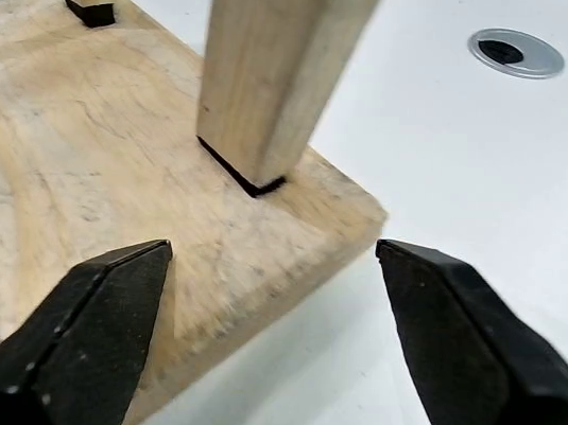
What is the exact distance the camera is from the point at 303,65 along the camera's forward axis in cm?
7.6

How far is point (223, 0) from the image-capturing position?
0.263 ft

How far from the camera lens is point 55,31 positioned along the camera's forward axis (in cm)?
16.8

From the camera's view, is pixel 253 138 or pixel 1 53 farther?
pixel 1 53

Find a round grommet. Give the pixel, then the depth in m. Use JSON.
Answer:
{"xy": [516, 52], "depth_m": 0.224}

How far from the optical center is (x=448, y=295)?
63 millimetres

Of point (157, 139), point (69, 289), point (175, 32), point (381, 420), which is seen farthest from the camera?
point (175, 32)

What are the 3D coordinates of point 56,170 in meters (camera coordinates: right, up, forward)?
(-0.081, 0.015, 0.115)

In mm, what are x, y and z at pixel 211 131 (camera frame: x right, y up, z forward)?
(-25, 28, 115)

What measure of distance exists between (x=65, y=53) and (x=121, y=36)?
2.8cm

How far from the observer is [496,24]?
247 millimetres

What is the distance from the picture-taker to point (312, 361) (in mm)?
102

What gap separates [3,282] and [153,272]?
0.044 meters

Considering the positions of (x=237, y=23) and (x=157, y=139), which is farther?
(x=157, y=139)

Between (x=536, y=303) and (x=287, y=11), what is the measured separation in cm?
12.8

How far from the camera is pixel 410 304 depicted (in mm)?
78

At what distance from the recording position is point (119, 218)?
0.343 feet

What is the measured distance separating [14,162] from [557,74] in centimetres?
29.6
